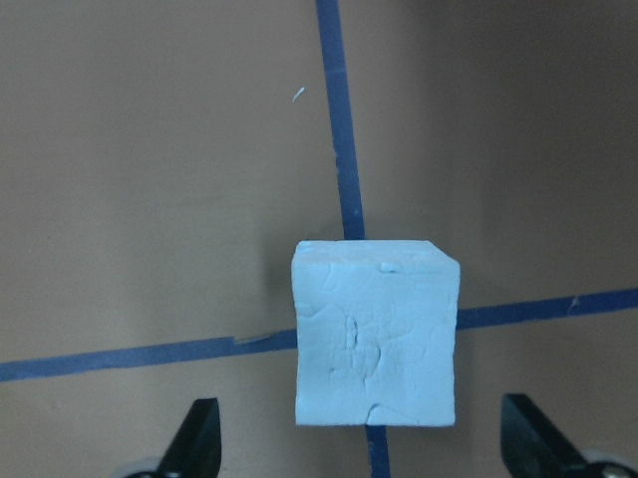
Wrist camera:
Measured in 3D, the distance from pixel (303, 365) to pixel (327, 456) is 9.6 cm.
The extra depth of pixel (279, 169) over pixel (350, 293) is 5.4 cm.
Measured in 3D, the distance from pixel (350, 293) to pixel (619, 381) is 15.7 cm.
